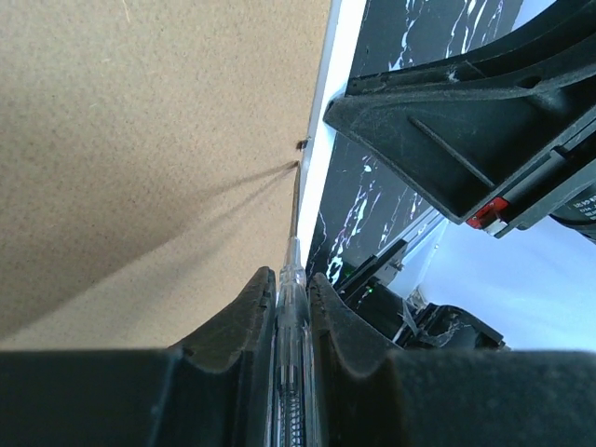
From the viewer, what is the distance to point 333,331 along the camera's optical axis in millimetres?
86

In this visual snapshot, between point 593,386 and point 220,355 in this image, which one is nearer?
point 593,386

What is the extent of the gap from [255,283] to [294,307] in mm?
14

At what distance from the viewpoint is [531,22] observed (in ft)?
0.607

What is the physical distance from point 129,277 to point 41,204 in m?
0.046

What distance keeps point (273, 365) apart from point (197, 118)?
0.270 ft

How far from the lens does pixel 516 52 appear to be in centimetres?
17.9

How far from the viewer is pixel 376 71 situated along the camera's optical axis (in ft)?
0.826

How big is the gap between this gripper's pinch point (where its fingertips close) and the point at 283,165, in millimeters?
59

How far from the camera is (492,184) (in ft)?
0.595

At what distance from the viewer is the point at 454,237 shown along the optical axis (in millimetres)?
692

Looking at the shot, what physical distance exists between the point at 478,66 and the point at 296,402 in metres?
0.167

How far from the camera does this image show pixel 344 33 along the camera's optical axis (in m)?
0.167

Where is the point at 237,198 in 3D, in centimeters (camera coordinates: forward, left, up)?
(17.2, 2.6, 1.0)

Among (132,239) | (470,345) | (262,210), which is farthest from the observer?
(470,345)

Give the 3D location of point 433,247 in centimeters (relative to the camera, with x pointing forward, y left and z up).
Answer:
(68.9, -23.2, -4.1)

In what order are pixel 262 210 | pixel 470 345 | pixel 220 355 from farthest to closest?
pixel 470 345, pixel 262 210, pixel 220 355

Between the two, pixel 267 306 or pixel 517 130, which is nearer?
pixel 267 306

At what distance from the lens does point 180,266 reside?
164 millimetres

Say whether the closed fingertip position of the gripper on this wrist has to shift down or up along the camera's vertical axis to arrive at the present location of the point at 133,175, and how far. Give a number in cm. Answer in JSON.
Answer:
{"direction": "up", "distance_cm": 3.4}

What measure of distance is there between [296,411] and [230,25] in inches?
4.46

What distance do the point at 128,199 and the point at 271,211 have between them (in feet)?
0.265

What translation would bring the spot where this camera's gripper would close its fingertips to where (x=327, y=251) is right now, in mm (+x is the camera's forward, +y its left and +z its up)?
(184, -26, -4)

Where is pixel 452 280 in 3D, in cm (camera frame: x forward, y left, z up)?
(73.1, -28.1, -10.5)

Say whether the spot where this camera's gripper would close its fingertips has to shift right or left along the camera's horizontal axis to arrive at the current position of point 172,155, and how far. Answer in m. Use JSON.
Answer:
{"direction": "left", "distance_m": 0.039}

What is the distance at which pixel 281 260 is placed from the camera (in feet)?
0.762

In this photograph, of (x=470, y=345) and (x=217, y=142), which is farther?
(x=470, y=345)
